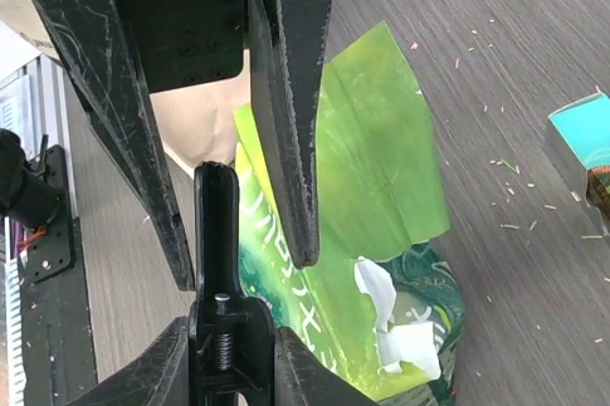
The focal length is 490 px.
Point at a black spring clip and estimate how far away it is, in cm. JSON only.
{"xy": [220, 290], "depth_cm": 14.0}
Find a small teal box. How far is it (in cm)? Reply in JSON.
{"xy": [603, 161], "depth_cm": 35.1}
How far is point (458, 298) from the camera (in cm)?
30.8
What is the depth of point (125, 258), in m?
0.58
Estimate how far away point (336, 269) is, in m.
0.26
